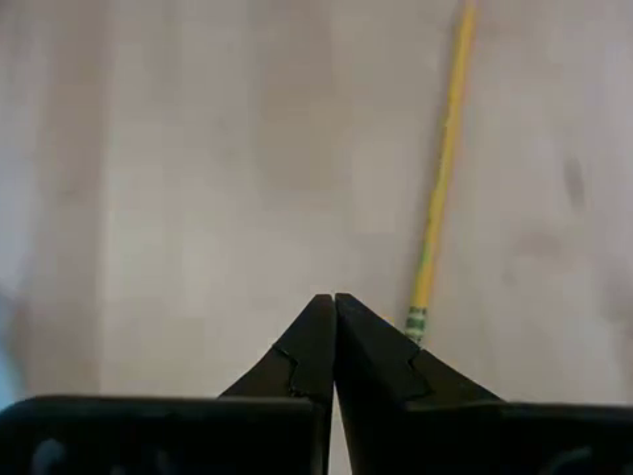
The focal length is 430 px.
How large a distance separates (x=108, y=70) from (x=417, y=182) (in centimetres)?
20.2

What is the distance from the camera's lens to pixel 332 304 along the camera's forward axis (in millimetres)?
98

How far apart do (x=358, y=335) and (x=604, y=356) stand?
151mm

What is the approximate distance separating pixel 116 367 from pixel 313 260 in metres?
0.114

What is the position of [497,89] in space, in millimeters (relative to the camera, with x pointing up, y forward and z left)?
(74, 217, -90)

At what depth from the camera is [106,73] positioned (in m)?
0.261

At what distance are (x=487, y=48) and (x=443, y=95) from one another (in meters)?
0.034

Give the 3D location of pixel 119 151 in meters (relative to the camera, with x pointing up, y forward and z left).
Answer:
(0.051, 0.244, 0.116)

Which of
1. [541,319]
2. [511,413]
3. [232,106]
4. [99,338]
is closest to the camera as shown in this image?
[511,413]

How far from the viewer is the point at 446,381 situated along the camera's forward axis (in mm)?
64

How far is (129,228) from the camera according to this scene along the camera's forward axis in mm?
230

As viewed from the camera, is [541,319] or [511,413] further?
[541,319]

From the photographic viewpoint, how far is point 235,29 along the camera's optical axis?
0.253 meters

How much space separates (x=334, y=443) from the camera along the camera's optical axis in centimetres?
18.6

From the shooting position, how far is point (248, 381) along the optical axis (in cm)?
6.2

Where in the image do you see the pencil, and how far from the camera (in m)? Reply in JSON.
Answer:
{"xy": [441, 185], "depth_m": 0.209}

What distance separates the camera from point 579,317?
0.606 feet

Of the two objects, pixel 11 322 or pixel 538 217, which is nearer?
pixel 538 217
